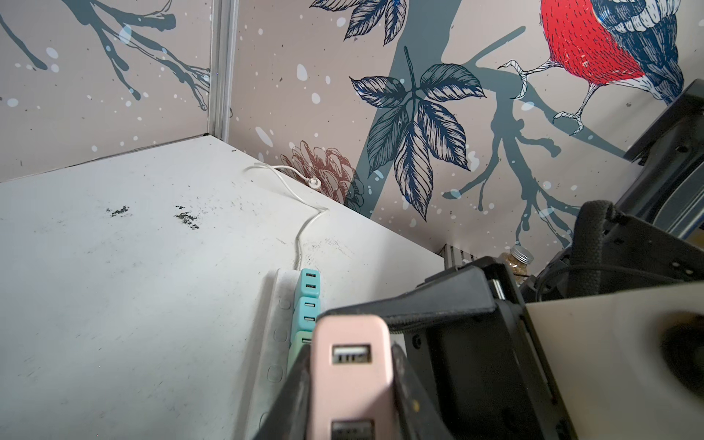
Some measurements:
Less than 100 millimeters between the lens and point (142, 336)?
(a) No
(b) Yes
(a)
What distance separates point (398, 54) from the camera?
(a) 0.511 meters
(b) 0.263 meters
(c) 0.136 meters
(a)
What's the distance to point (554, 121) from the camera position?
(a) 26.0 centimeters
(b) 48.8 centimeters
(b)
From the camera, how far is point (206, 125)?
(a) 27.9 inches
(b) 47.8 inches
(a)
